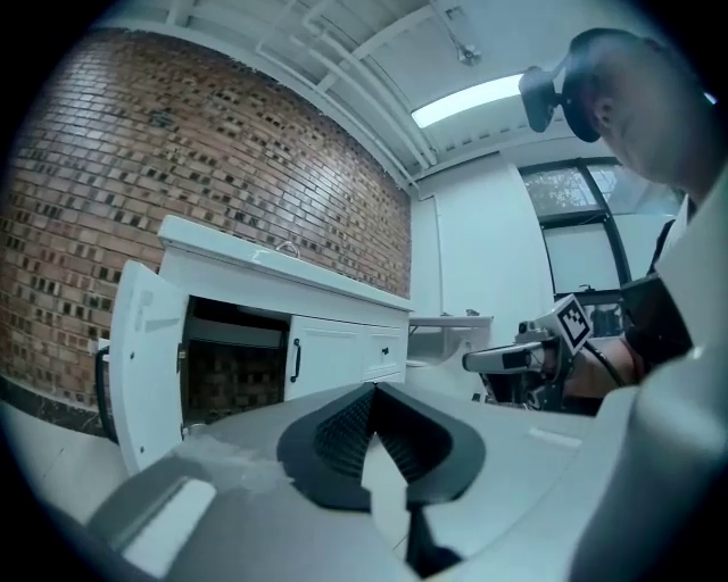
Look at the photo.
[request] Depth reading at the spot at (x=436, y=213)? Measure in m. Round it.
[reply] 2.1m
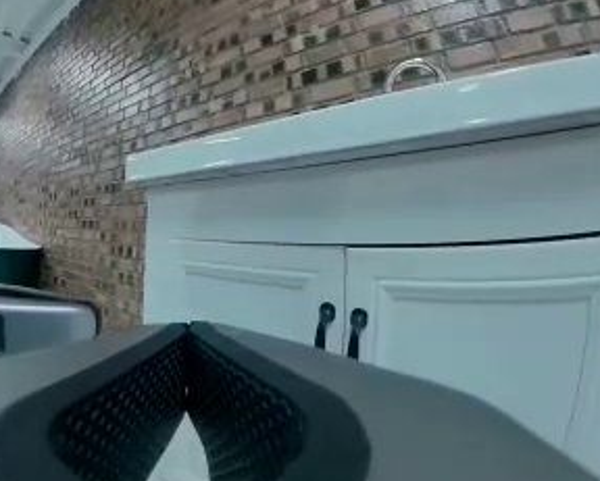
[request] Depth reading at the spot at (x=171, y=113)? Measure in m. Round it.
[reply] 1.1m
